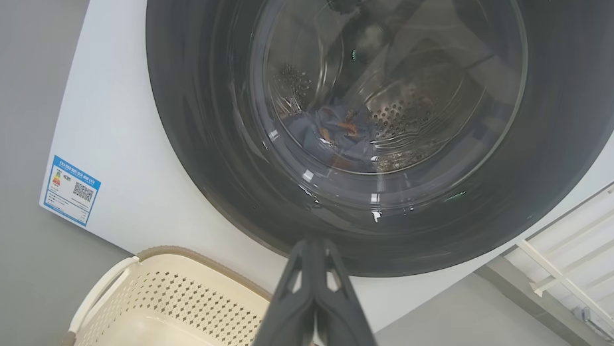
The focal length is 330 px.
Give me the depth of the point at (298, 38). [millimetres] 363 mm
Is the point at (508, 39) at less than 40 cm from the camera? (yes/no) yes
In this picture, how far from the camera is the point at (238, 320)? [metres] 0.50 m
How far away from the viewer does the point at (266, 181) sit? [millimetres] 388 mm
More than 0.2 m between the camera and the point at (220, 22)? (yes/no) yes
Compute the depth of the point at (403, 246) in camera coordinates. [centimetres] 40 cm
